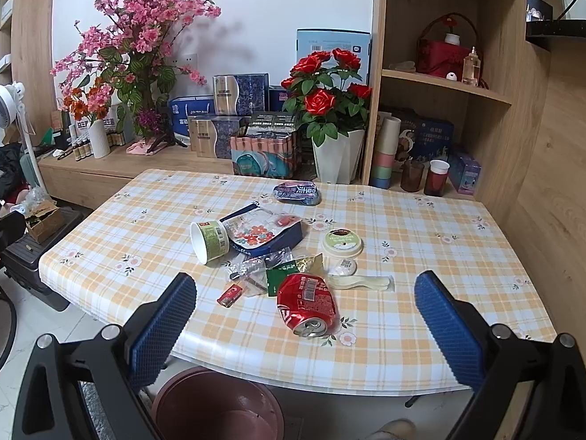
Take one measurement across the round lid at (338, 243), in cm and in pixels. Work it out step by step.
True size ~ 8.8 cm
Edges: (321, 243), (362, 243)
Size in the image = 362 - 321 = 41 px
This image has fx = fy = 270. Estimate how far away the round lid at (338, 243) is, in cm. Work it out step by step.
Distance = focal length * true size / size in the image = 270 * 8.8 / 41 = 58.0 cm
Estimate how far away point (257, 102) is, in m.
0.955
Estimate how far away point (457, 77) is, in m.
0.737
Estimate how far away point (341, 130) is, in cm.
75.5
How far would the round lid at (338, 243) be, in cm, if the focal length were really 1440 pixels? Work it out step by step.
Distance = focal length * true size / size in the image = 1440 * 8.8 / 41 = 309.1 cm
